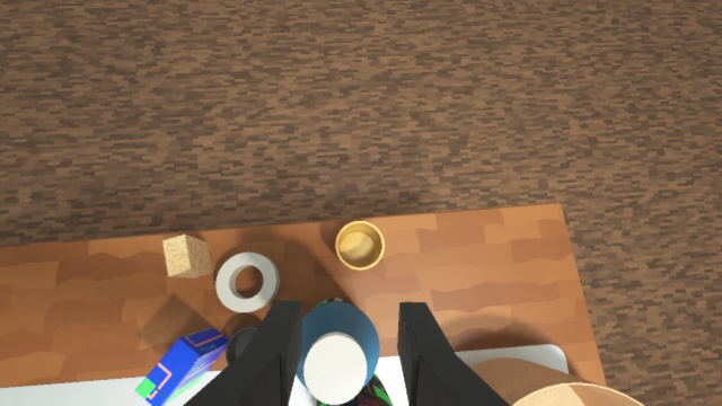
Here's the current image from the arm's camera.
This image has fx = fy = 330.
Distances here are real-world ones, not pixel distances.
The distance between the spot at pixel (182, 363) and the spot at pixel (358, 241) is 18.2 cm.
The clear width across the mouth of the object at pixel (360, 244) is 4.1 cm.
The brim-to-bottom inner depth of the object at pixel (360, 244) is 4.0 cm.
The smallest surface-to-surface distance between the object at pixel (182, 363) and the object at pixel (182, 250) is 5.1 cm.
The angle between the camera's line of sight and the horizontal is 75°.
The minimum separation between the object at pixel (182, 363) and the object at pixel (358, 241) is 12.7 cm.
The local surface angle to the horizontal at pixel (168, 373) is 0°.
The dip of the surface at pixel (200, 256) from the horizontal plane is 90°.
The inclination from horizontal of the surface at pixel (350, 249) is 0°.
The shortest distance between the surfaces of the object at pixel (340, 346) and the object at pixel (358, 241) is 2.8 cm.
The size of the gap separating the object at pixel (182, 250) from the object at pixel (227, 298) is 1.1 cm.
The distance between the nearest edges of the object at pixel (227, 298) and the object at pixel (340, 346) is 4.0 cm.
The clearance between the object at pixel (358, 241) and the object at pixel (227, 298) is 6.2 cm.
